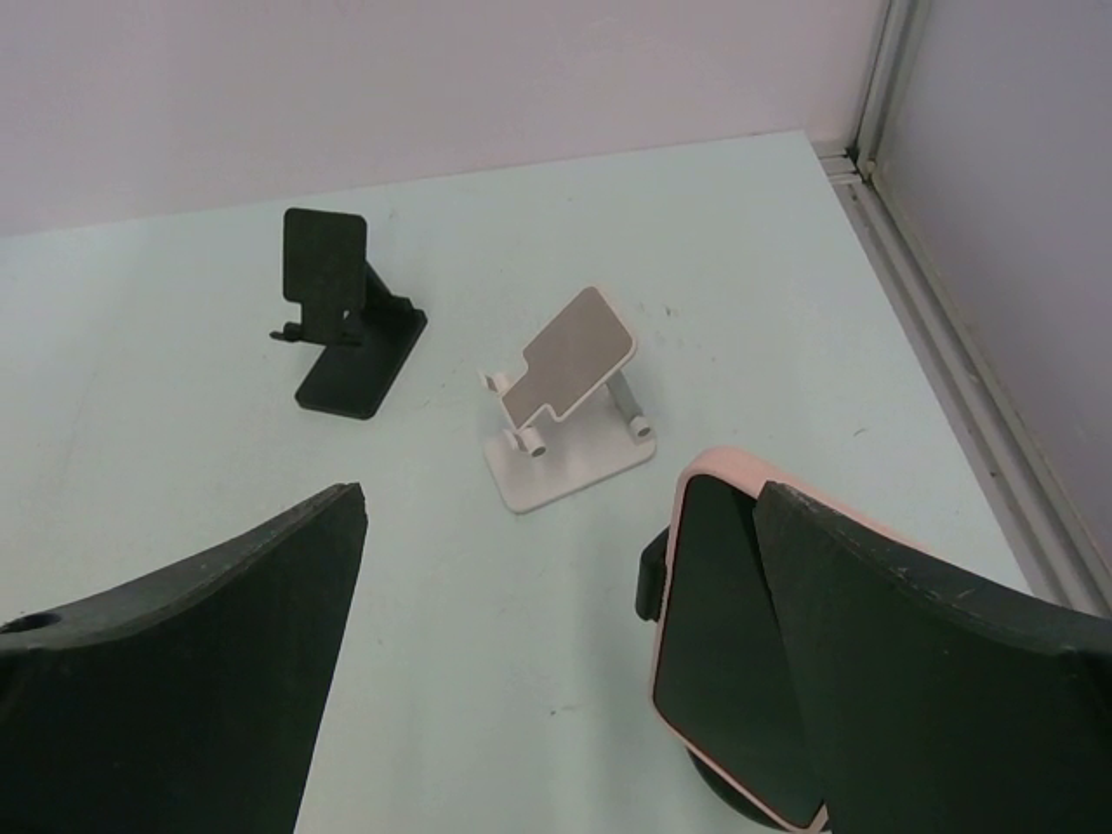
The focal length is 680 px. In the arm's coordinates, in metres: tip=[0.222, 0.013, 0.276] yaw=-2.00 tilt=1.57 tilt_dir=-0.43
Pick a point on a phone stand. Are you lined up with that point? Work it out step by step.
Phone stand: pixel (577, 433)
Where the gripper would land if lowered straight down: (628, 772)
Offset right in the image ≈ -0.023 m
Offset up in the image ≈ 0.220 m
Image right, in the arm's axes = (cos(yaw), sin(yaw)) = (cos(-2.00), sin(-2.00)) = (-0.416, -0.909)
Image up, in the arm's axes = (-sin(yaw), cos(yaw)) = (0.909, -0.416)
Move = offset right · image right + offset up · image up = -0.023 · (-0.416, -0.909) + 0.220 · (0.909, -0.416) = (0.210, -0.071) m
New position = tip + move = (0.222, 0.013) + (0.210, -0.071) = (0.432, -0.058) m
Length of the move = √(0.210² + (-0.071)²) = 0.222 m
Lined up (within 0.02 m)? 0.222 ≥ 0.02, so no
